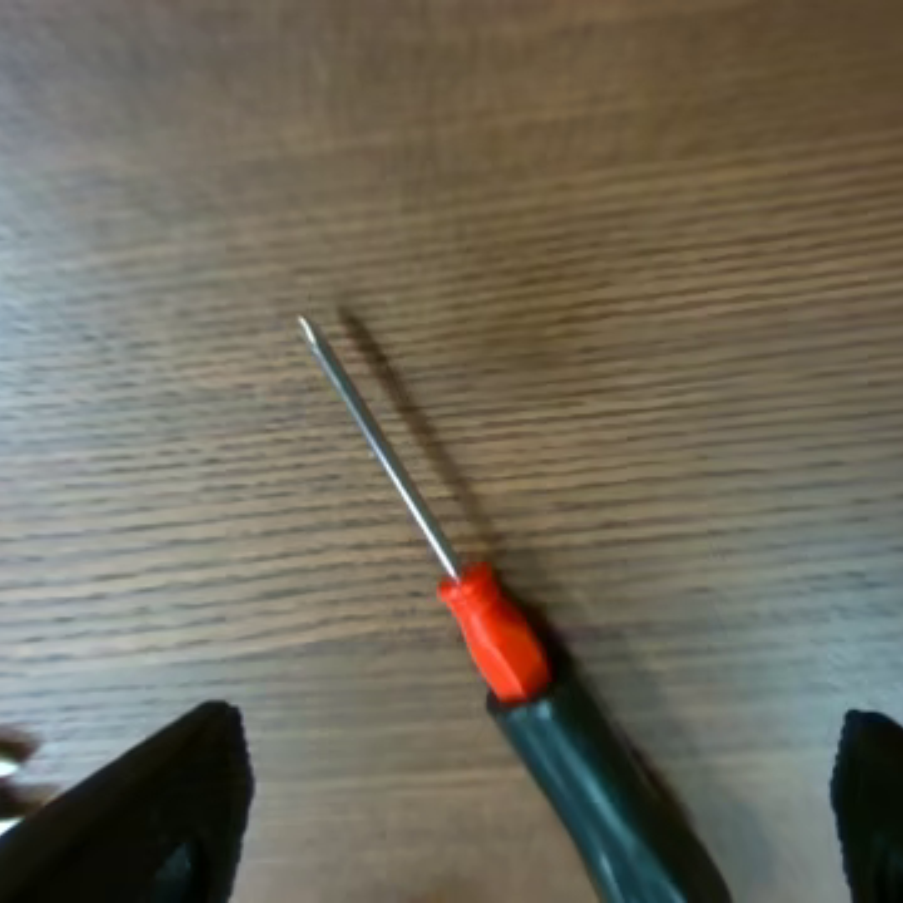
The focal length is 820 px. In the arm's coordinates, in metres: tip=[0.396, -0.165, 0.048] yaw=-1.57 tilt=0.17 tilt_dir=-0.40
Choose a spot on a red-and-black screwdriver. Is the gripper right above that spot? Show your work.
Red-and-black screwdriver: pixel (643, 854)
Spot straight below the gripper: (519, 554)
Error right in the image: about 0.023 m
Error up in the image: about -0.056 m
Image right, in the arm's axes = (cos(yaw), sin(yaw)) = (cos(-1.57), sin(-1.57)) = (0.001, -1.000)
Image up, in the arm's axes = (-sin(yaw), cos(yaw)) = (1.000, 0.001)
Move = error right * image right + error up * image up = 0.023 * (0.001, -1.000) + (-0.056) * (1.000, 0.001) = (-0.056, -0.023) m
Target = tip + move = (0.396, -0.165) + (-0.056, -0.023) = (0.340, -0.188) m
Distance to move = sqrt((-0.056)^2 + (-0.023)^2) = 0.061 m
Lined up (within 0.02 m)? 0.061 >= 0.02, so no
